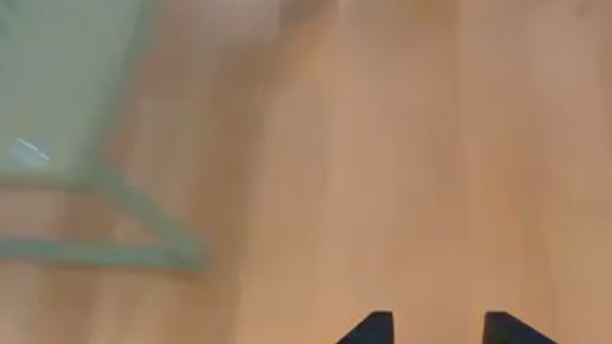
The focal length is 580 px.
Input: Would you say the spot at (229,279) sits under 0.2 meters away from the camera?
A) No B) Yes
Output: A) No
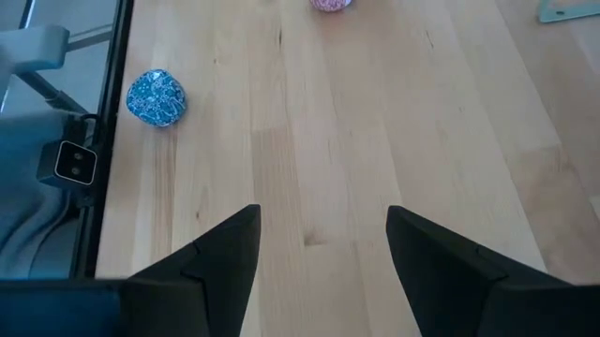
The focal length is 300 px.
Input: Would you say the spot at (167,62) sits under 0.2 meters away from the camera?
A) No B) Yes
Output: A) No
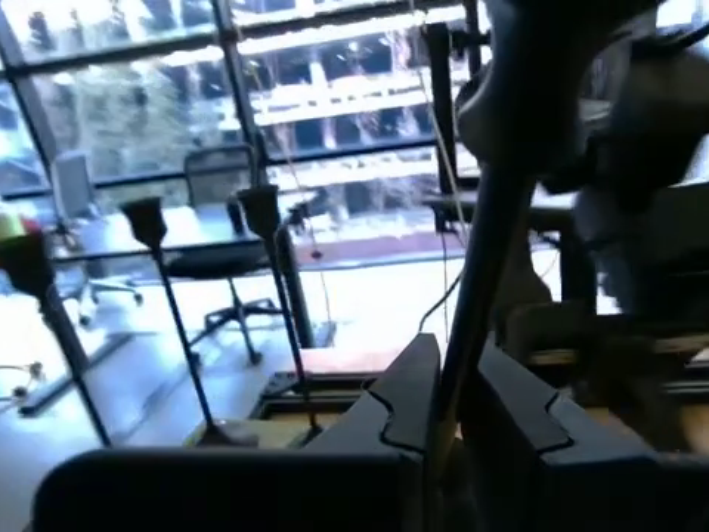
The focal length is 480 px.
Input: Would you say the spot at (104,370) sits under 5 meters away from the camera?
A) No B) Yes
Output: B) Yes
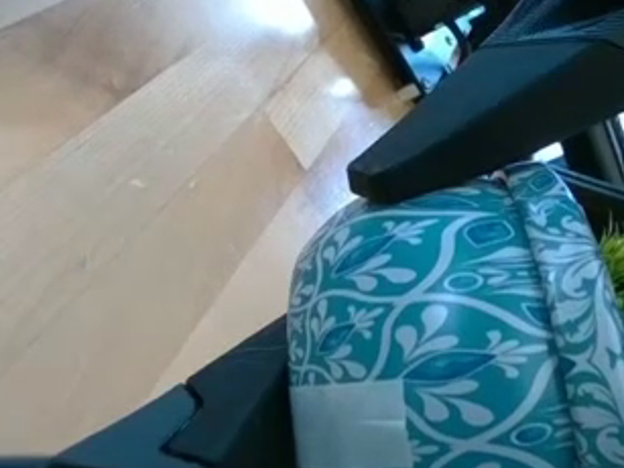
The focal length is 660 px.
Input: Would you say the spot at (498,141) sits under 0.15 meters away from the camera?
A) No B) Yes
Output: B) Yes
